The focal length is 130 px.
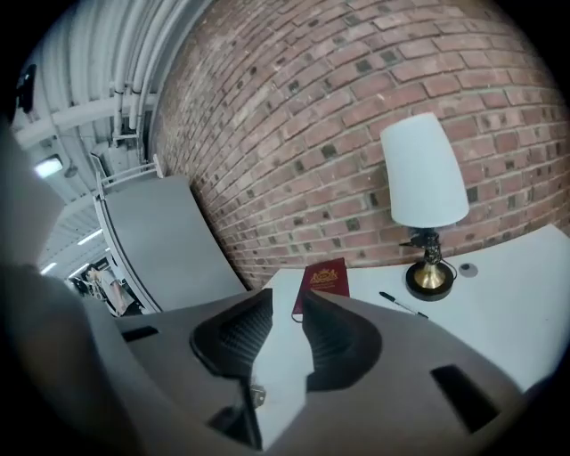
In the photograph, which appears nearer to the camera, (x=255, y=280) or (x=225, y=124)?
(x=225, y=124)

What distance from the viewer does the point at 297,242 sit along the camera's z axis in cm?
54.9

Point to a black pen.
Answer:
(403, 305)

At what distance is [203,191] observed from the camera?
0.780m

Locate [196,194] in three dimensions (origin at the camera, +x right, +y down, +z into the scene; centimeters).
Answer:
(-64.5, -20.4, 85.1)

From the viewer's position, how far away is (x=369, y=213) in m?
0.357

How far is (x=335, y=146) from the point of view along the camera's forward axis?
331 mm

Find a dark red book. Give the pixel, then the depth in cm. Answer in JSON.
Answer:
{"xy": [324, 278], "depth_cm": 40.7}

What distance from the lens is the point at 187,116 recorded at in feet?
1.903

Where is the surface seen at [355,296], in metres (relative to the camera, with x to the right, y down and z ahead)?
(0.207, 0.217, 0.341)

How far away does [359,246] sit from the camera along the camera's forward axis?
41.2cm

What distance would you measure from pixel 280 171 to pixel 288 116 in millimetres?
183

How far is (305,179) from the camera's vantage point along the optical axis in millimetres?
418

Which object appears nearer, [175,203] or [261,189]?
[261,189]

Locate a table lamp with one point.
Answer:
[426, 178]

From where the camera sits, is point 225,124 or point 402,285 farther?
point 225,124

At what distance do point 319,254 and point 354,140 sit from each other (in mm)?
407

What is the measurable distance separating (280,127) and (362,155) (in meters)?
0.266

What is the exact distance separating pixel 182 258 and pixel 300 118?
2.791 ft

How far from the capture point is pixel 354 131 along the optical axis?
288mm
